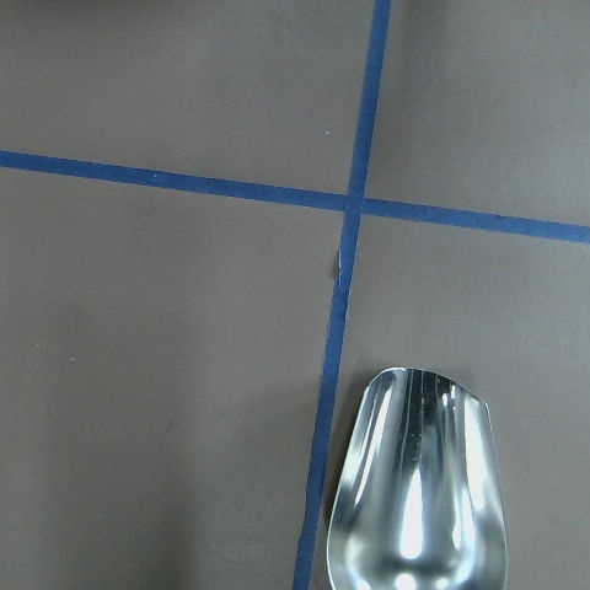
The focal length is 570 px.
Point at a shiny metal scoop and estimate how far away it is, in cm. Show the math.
Location: (418, 516)
Edge pixels: (341, 479), (498, 479)
Size in pixels = 498 - 341 = 157 px
True size: about 9.2 cm
Distance from the camera = focal length * true size / size in pixels = 570 * 9.2 / 157 = 33.4 cm
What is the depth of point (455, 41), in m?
0.345
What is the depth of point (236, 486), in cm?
34.7
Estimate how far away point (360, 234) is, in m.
0.346
